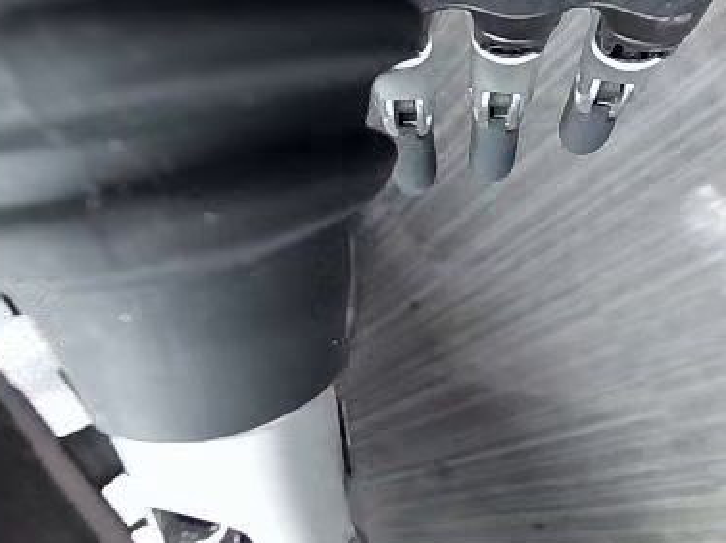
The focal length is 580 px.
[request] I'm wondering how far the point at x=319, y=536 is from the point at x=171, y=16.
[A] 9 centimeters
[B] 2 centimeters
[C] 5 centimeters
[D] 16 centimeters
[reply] A
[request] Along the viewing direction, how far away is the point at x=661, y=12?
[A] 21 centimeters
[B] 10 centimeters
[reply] B
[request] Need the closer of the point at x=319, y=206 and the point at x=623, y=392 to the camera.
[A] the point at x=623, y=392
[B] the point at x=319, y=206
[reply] B
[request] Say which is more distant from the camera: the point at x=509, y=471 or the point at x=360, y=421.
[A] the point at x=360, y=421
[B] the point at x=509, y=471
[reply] A
